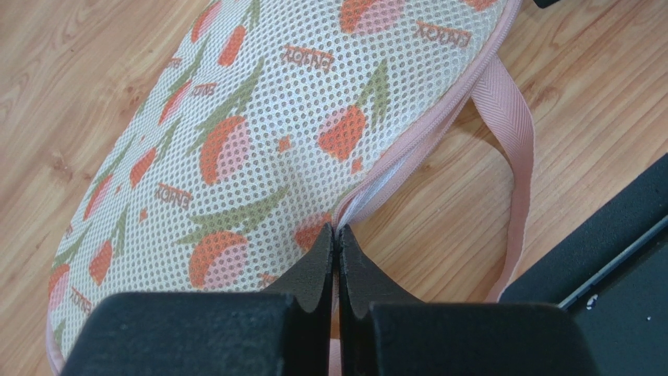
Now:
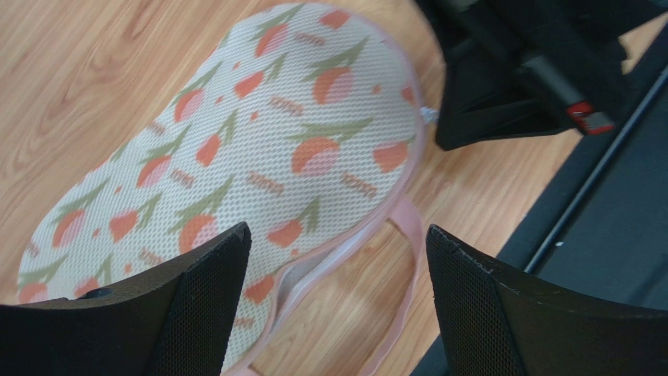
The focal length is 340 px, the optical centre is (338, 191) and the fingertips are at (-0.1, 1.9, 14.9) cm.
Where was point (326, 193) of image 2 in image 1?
[396, 54]
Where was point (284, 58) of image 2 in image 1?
out of view
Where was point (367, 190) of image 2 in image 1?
[457, 39]
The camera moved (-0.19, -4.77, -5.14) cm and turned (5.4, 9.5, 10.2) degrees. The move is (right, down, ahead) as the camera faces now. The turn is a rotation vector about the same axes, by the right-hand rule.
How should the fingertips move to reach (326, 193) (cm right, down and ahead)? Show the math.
Same point in image 1: (396, 54)
Lens distortion: small
With the camera's turn undone = (396, 54) rotated by (-5.4, -9.5, -10.2) degrees = (317, 88)
Parallax in y = 88 − 193 = -105 px
Pixels from centre = 88 − 191 = -103 px
Depth = (focal length × move down − pixels from centre × move ahead) ÷ parallax = (340 × (-4.77) − (-103) × (-5.14)) ÷ (-105) = (-1621.8 − 529.42) ÷ (-105) = -2151.22 ÷ (-105) = 20.5 cm
Right of the camera = (x − centre x) × depth ÷ focal length = (326 − 338) × 20.5 ÷ 340 = -0.7 cm
Down from the camera = (y − centre y) × depth ÷ focal length = (193 − 191) × 20.5 ÷ 340 = 0.1 cm
Offset = (right, down, depth) − fingertips = (-0.7, 0.1, 20.5) − (-0.1, 1.9, 14.9) = (-0.6, -1.8, 5.6) cm
Would the fingertips close on that exact spot? no
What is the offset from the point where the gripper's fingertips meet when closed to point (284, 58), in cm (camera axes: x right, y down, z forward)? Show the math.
Same point in image 1: out of view, so can't triangulate
Depth ≈ 22.1 cm
Right of the camera = (x − centre x) × depth ÷ focal length = (284 − 338) × 22.1 ÷ 340 = -3.5 cm
Down from the camera = (y − centre y) × depth ÷ focal length = (58 − 191) × 22.1 ÷ 340 = -8.6 cm
Offset = (right, down, depth) − fingertips = (-3.5, -8.6, 22.1) − (-0.1, 1.9, 14.9) = (-3.4, -10.5, 7.2) cm
Would the fingertips close on that exact spot? no
